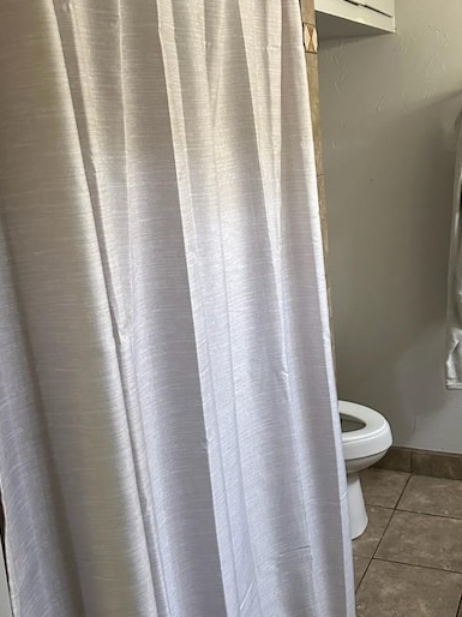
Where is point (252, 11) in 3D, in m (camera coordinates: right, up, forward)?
(0.05, 0.65, 1.54)

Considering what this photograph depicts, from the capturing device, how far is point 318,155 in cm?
200

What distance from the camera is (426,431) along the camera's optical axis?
3.05m

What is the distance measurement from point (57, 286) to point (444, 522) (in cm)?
216

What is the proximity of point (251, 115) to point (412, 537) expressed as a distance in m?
1.83

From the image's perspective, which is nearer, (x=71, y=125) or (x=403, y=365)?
(x=71, y=125)

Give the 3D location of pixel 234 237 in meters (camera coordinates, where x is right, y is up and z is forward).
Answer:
(0.01, 0.15, 1.55)

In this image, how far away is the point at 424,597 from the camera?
7.75 ft

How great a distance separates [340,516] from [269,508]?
262mm

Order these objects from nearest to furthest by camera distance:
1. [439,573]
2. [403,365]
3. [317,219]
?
[317,219], [439,573], [403,365]

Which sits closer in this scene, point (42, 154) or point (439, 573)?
point (42, 154)

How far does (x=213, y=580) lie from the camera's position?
1.44 m

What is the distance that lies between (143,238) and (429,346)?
1.96 m

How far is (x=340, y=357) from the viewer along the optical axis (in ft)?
10.3

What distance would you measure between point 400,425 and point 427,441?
13 centimetres

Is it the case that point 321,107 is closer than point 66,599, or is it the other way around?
point 66,599

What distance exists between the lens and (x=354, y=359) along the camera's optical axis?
311cm

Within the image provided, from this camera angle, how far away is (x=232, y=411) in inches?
60.8

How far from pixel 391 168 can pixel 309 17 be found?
1.09 m

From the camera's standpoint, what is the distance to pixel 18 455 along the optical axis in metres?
1.13

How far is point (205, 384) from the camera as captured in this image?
54.7 inches

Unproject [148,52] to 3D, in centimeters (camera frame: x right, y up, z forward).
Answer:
(-14, 44, 123)

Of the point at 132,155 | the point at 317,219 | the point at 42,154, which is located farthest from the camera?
the point at 317,219
